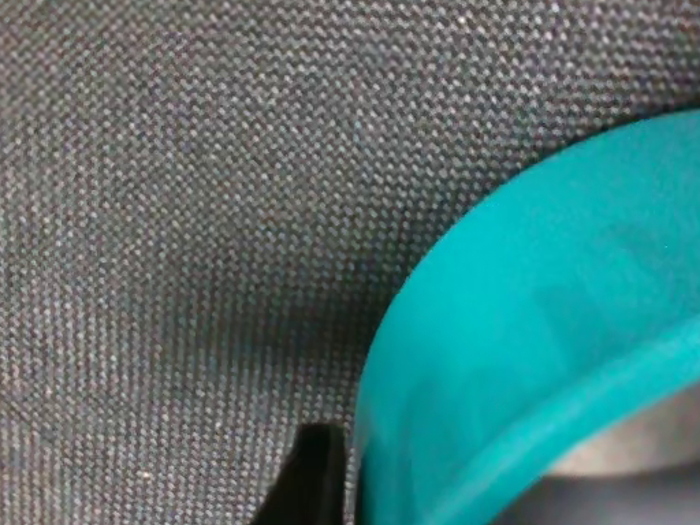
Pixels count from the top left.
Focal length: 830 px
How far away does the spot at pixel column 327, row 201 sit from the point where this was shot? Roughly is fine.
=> ~5 inches
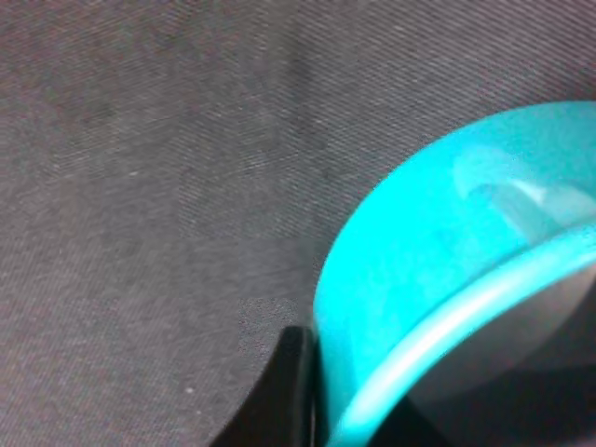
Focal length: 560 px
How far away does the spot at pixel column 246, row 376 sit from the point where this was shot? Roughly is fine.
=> ~9 inches
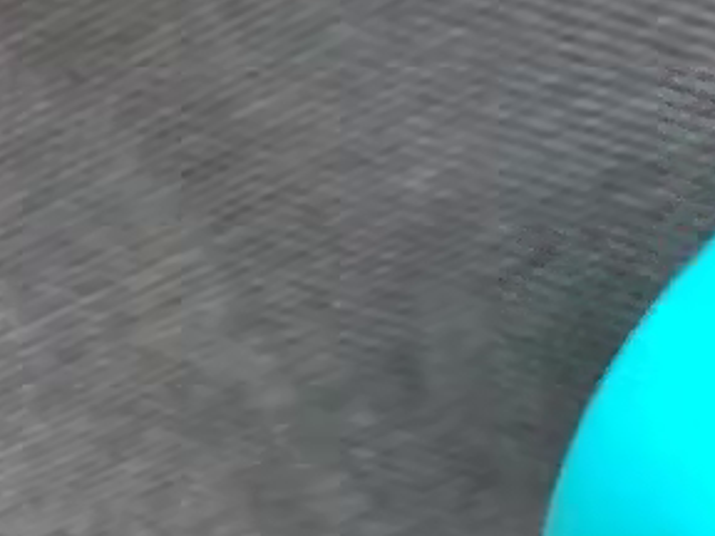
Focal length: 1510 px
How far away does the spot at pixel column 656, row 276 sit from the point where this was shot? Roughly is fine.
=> ~7 inches
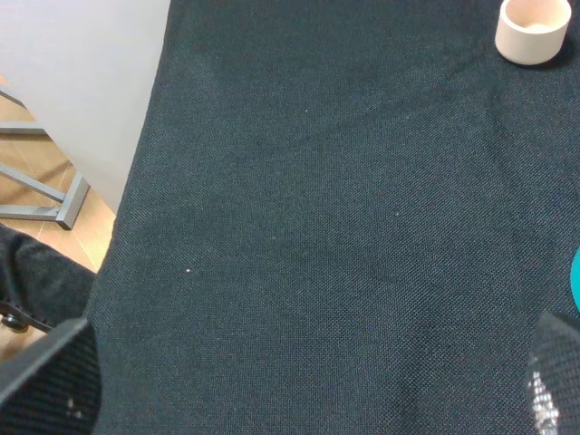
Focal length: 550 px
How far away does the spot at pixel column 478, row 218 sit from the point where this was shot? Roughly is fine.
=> ~15 inches
